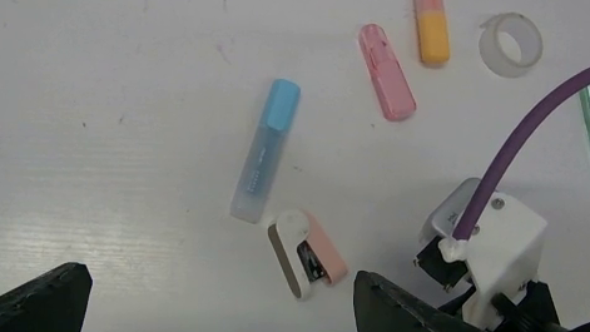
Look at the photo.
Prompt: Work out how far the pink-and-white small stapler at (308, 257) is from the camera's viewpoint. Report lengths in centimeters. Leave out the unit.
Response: 36.3

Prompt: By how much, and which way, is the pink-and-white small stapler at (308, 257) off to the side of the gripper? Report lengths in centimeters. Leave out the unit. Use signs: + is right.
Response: +5.7

